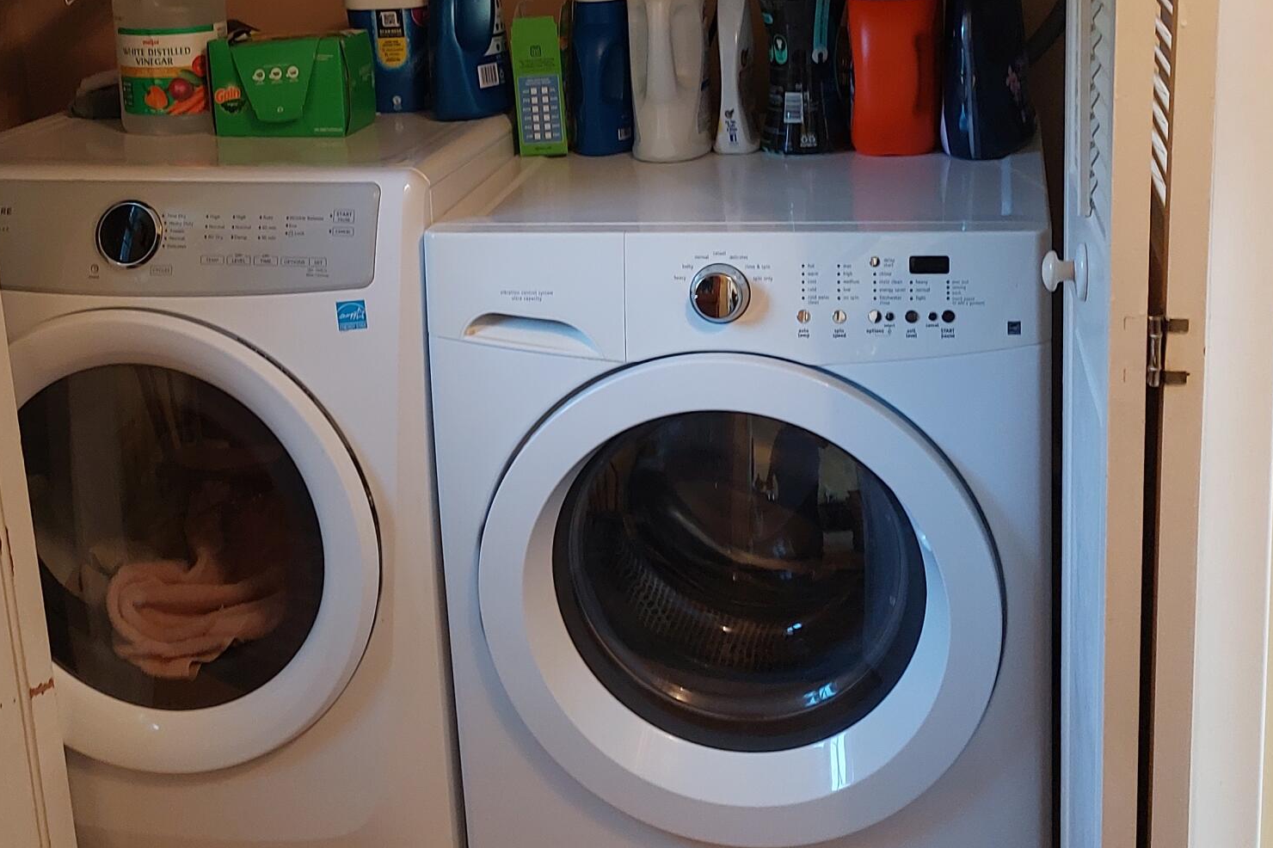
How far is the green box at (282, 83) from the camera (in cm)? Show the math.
Endpoints: (212, 92), (375, 81)
Physical size ≈ 21.0 cm
Size in pixels = √((375 − 212)² + (92 − 81)²) = 163 px
Focal length ≈ 1790 px
Depth = focal length × physical size / size in pixels = 1790 × 21.0 / 163 = 230.6 cm
